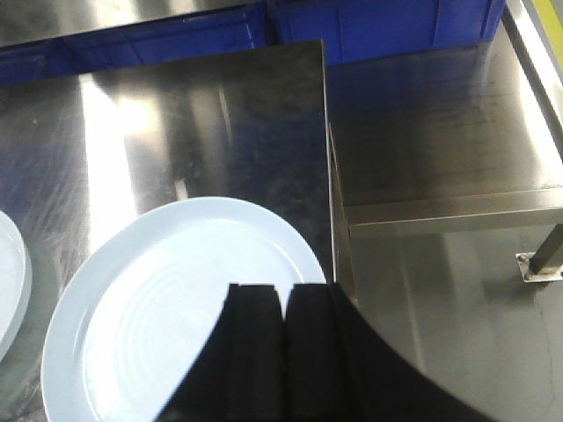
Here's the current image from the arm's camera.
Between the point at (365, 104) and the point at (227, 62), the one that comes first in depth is the point at (227, 62).
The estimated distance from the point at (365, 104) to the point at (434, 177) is 23.3 cm.
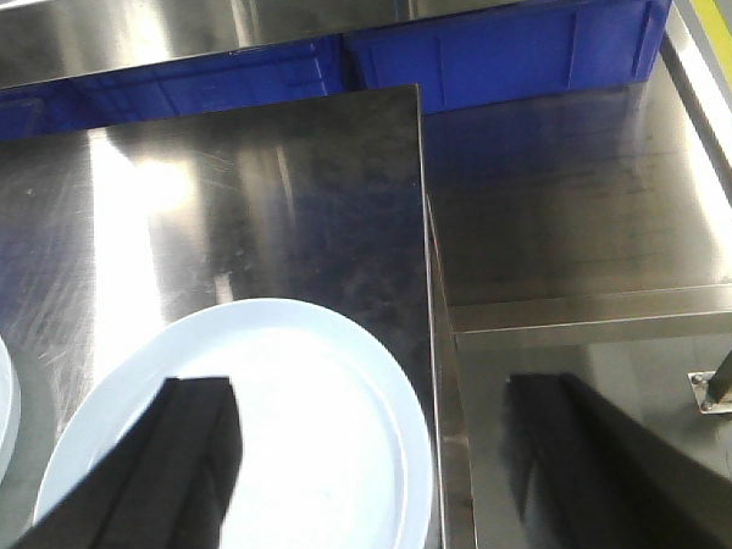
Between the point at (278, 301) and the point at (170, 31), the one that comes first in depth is the point at (278, 301).
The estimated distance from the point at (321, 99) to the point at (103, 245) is 18.3 cm.
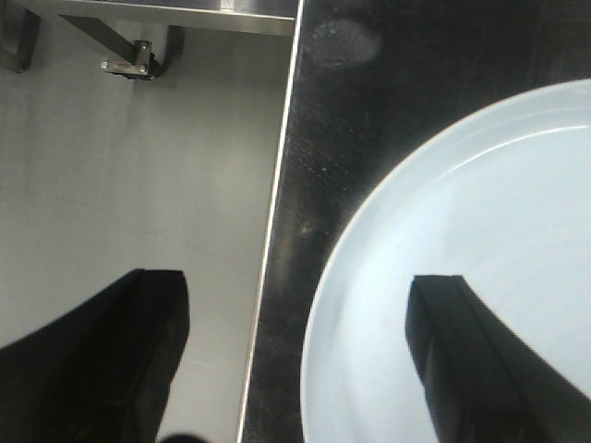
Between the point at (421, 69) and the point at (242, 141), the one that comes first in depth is the point at (421, 69).
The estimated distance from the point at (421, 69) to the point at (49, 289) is 114.6 cm.
